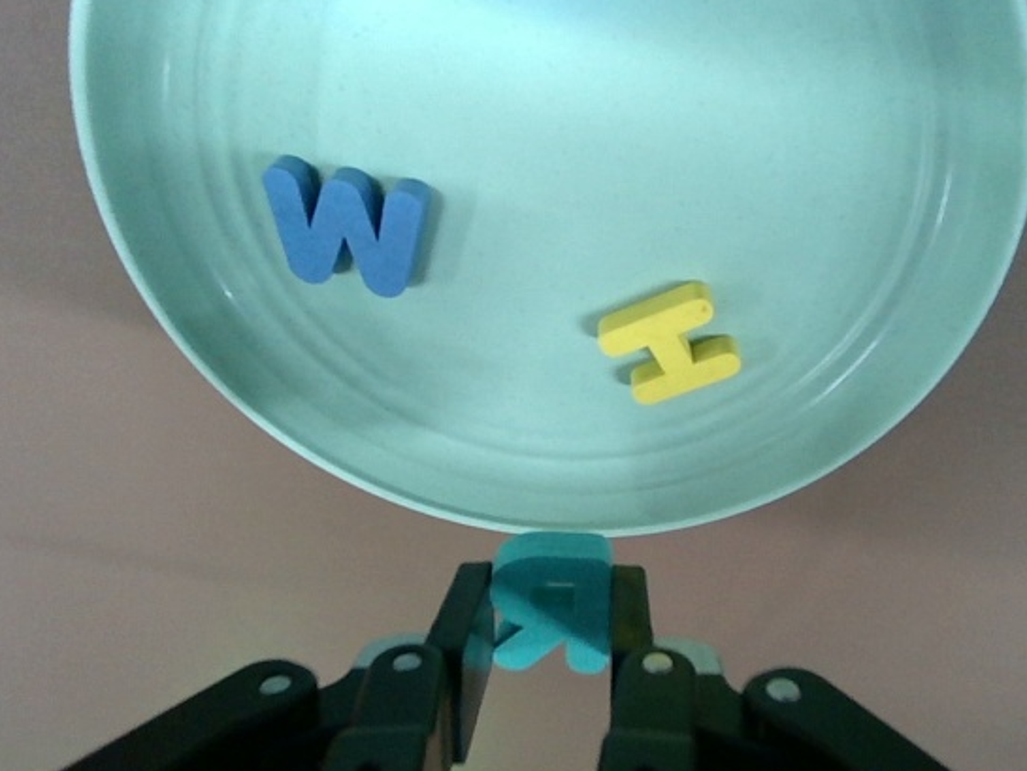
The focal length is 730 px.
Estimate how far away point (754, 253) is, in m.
0.187
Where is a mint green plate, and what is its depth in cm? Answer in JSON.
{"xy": [892, 63], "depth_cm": 15.5}
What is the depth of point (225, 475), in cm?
25.6
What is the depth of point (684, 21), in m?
0.153
